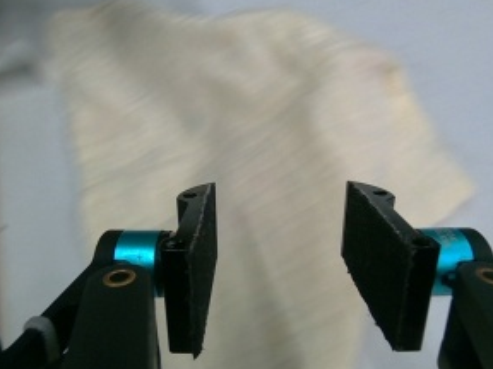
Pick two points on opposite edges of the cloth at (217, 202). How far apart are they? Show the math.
Real size: about 21.3 cm
Endpoints: (85, 229), (448, 156)
Size in the image = sqrt((448 - 85)^2 + (229 - 156)^2) = 370 px
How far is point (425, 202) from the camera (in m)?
0.204
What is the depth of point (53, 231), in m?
0.194
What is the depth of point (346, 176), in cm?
21.4
